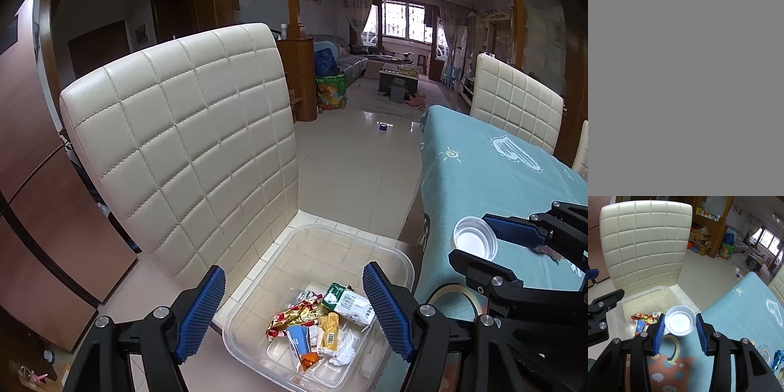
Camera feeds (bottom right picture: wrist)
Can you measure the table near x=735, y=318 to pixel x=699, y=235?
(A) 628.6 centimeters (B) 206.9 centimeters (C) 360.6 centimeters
B

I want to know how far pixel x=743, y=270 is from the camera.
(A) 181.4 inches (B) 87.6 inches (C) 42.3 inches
B

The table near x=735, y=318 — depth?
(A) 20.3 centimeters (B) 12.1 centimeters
A

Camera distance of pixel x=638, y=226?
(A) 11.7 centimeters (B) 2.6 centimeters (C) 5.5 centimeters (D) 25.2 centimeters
D

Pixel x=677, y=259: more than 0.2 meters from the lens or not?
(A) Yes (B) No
A

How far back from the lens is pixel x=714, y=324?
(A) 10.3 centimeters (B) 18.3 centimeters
B

